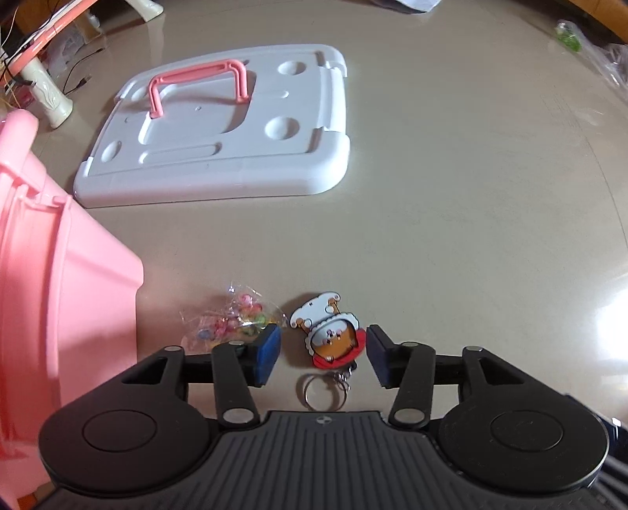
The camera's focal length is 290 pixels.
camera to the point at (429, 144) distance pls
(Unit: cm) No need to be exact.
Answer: 23cm.
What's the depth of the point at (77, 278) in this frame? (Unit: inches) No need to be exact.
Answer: Close to 5in.
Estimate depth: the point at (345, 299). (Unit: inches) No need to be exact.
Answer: Around 8in.
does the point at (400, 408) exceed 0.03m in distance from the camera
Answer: yes
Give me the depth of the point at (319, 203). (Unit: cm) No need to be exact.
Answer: 22cm or so.
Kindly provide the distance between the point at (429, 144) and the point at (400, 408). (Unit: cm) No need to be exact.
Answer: 24cm
